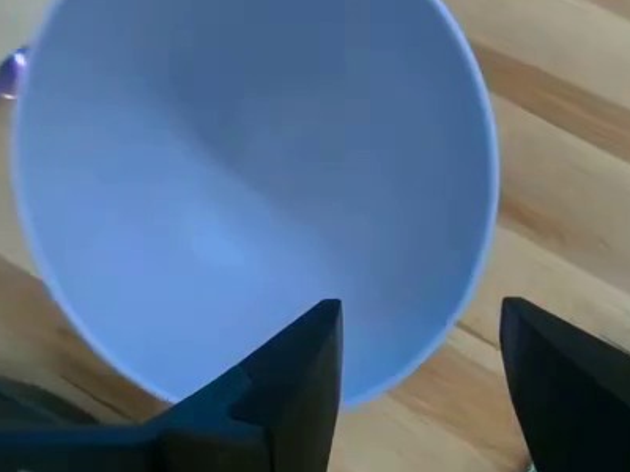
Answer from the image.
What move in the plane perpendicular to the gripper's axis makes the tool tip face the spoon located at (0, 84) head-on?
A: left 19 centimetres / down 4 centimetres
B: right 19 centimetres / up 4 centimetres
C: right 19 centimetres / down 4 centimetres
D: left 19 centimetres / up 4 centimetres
D
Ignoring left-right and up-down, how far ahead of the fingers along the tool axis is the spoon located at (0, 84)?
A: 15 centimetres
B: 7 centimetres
A
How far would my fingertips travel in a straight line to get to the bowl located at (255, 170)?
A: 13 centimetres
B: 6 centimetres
A
